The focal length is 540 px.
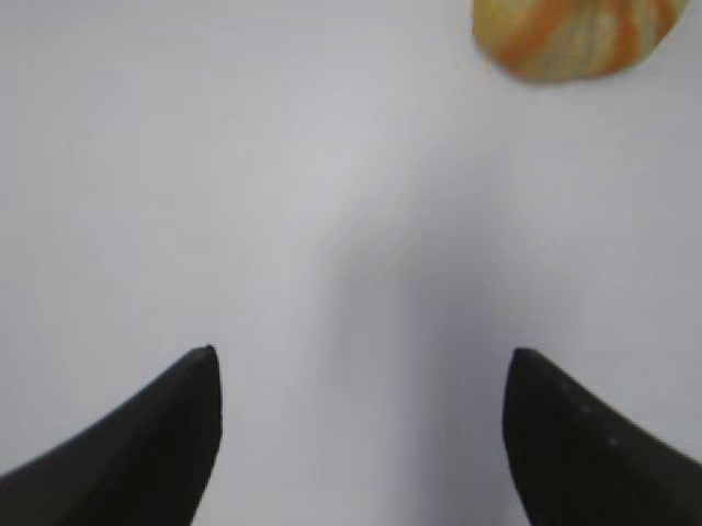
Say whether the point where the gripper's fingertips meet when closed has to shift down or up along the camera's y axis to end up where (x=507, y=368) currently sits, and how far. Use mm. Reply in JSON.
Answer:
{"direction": "down", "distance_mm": 40}

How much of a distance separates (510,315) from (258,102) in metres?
0.197

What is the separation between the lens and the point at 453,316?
0.324 m

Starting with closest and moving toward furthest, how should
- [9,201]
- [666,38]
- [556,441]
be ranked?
[556,441]
[666,38]
[9,201]

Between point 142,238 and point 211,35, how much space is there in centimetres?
13.1

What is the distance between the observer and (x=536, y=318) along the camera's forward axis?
12.54 inches

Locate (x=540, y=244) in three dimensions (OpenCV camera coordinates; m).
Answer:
(0.108, -0.002, 0.314)

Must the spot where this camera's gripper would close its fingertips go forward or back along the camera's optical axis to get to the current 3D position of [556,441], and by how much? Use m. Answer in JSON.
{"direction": "back", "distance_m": 0.026}

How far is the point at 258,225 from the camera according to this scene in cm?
33.1

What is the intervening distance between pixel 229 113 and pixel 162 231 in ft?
0.278

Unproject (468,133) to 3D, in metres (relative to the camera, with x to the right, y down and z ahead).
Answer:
(0.066, -0.066, 0.311)

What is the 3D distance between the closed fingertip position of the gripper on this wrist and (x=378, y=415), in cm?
22.7

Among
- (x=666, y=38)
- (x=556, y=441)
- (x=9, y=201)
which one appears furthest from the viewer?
(x=9, y=201)

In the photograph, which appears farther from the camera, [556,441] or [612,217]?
[612,217]

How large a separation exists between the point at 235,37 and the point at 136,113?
0.250 ft

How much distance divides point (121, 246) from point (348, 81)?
0.175 meters

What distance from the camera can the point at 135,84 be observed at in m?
0.329

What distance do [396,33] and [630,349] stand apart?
0.227m

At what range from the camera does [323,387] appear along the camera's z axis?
1.106 ft

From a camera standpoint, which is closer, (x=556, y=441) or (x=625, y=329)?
(x=556, y=441)

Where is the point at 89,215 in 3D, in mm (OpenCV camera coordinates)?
(-167, -21, 341)

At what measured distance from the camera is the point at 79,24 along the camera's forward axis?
12.96 inches

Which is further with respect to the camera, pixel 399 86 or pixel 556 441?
pixel 399 86

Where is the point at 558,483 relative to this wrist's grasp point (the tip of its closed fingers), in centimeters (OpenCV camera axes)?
(3.3, 0.8, -2.6)

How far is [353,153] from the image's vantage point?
0.320 meters

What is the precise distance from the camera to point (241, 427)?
34.5 cm

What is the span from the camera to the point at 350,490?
0.343 m
